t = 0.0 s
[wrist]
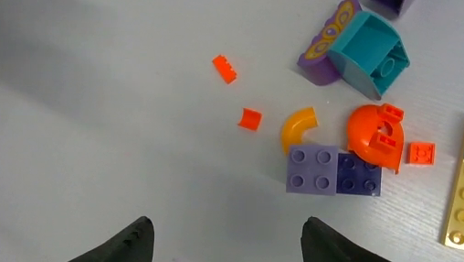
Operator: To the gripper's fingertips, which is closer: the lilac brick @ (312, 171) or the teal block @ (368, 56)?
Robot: lilac brick
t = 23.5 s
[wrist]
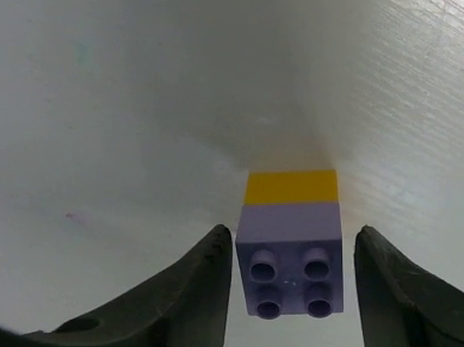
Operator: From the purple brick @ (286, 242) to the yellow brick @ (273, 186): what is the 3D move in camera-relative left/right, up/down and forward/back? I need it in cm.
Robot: left by 0.5; up by 1.5; forward by 2.6
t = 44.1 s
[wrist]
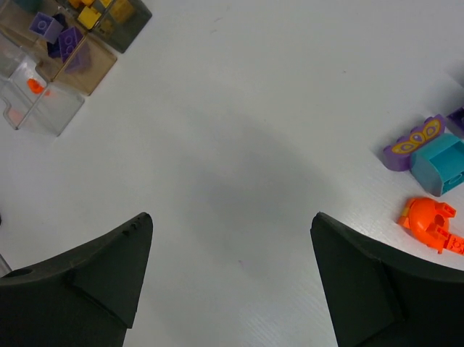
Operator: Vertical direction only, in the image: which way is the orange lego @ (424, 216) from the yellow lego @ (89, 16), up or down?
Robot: down
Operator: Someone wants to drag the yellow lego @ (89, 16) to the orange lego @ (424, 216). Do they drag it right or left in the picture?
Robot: right
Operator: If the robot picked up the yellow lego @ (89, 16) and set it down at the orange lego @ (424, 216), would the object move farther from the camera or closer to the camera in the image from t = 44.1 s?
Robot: closer
